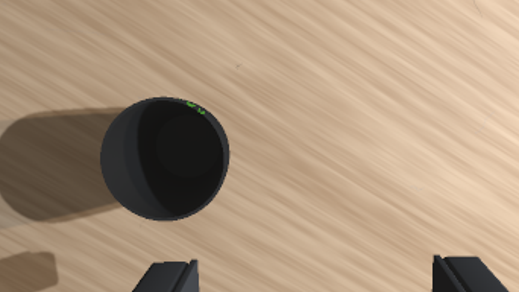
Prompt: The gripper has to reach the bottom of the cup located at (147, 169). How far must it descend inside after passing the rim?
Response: 7.0 cm

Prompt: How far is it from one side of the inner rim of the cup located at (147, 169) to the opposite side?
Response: 5.1 cm

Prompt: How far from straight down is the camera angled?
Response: 5 deg

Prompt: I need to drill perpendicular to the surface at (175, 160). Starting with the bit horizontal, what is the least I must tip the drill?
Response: 90 deg

